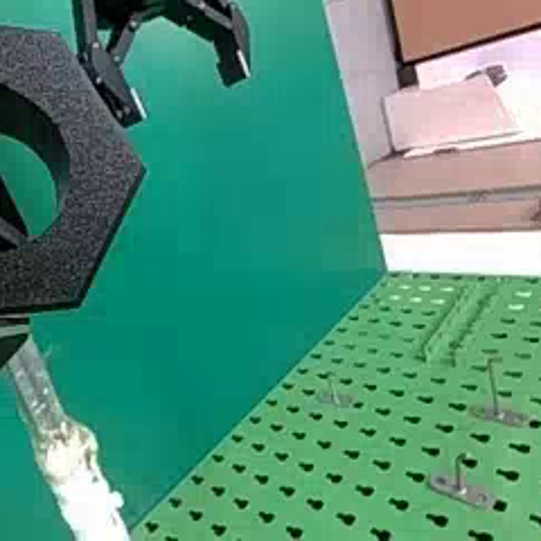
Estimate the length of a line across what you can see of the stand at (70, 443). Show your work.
True span ≈ 4.3 cm
Edge pixels: (35, 461), (93, 432)
Span in pixels = √((93 − 35)² + (461 − 432)²) = 65 px
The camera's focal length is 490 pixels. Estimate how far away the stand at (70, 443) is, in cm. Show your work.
Depth = focal length × true span / span in pixels = 490 × 4.3 / 65 = 32.4 cm
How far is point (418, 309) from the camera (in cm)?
101.5
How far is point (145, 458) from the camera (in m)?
0.745
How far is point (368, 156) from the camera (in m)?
2.690
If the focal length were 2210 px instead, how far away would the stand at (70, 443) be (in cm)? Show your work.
Depth = focal length × true span / span in pixels = 2210 × 4.3 / 65 = 146.2 cm
